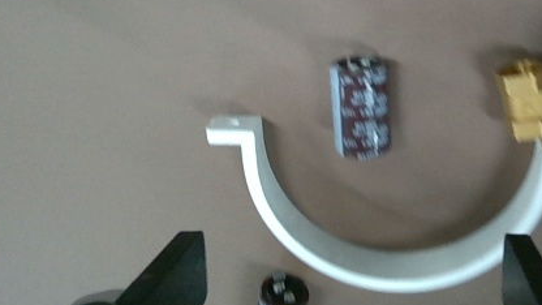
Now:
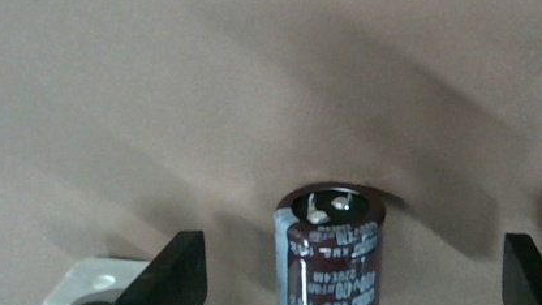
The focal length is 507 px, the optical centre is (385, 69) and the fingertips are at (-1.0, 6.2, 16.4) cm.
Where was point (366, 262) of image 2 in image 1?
[381, 89]
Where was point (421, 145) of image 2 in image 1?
[410, 30]
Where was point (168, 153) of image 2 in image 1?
[265, 46]
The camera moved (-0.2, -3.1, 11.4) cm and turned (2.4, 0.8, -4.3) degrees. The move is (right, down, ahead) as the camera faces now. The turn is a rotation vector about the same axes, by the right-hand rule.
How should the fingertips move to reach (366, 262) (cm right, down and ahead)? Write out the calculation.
Same point in image 1: (381, 89)
Lens distortion: small
With the camera's turn undone = (381, 89) rotated by (-2.4, -0.8, 4.3) degrees = (372, 110)
Disparity in y = 110 - 262 = -152 px
Pixels from centre = 110 - 69 = 41 px
Depth = (focal length · move down - pixels from centre · move ahead) / disparity = (507 · (-3.1) - 41 · 11.4) / (-152) = (-1571.7 - 467.4) / (-152) = -2039.1 / (-152) = 13.4 cm
Right of the camera = (x - centre x) · depth / focal length = (366 - 385) · 13.4 / 507 = -0.5 cm
Down from the camera = (y - centre y) · depth / focal length = (262 - 69) · 13.4 / 507 = 5.1 cm
Offset = (right, down, depth) - fingertips = (-0.5, 5.1, 13.4) - (-1.0, 6.2, 16.4) = (0.5, -1.1, -3.0) cm
Between the fingers? maybe
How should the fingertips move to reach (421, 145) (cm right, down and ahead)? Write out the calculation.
Same point in image 1: (410, 30)
Lens distortion: small
With the camera's turn undone = (410, 30) rotated by (-2.4, -0.8, 4.3) degrees = (405, 53)
Disparity in y = 53 - 145 = -92 px
Pixels from centre = 53 - 69 = -16 px
Depth = (focal length · move down - pixels from centre · move ahead) / disparity = (507 · (-3.1) - (-16) · 11.4) / (-92) = (-1571.7 - (-182.4)) / (-92) = -1389.3 / (-92) = 15.1 cm
Right of the camera = (x - centre x) · depth / focal length = (421 - 385) · 15.1 / 507 = 1.1 cm
Down from the camera = (y - centre y) · depth / focal length = (145 - 69) · 15.1 / 507 = 2.3 cm
Offset = (right, down, depth) - fingertips = (1.1, 2.3, 15.1) - (-1.0, 6.2, 16.4) = (2.1, -3.9, -1.3) cm
Between the fingers? no
